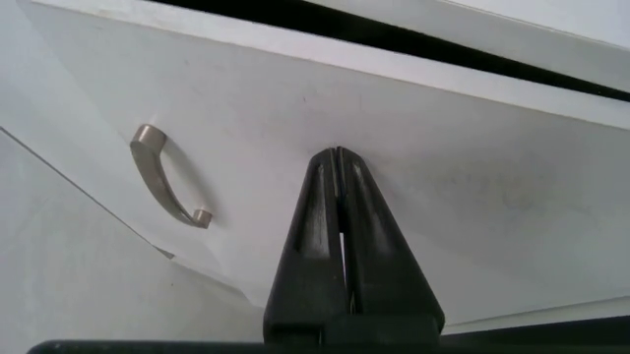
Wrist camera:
What's the camera's distance to the surface at (153, 324)? 0.831 m
Say the depth of the surface at (40, 332). 0.789 m
If you measured straight from the surface at (148, 261) to the surface at (153, 324) with a ruler, what would you get? 0.169 m
Check whether the distance from the camera to the surface at (148, 261) is below 0.47 m. No
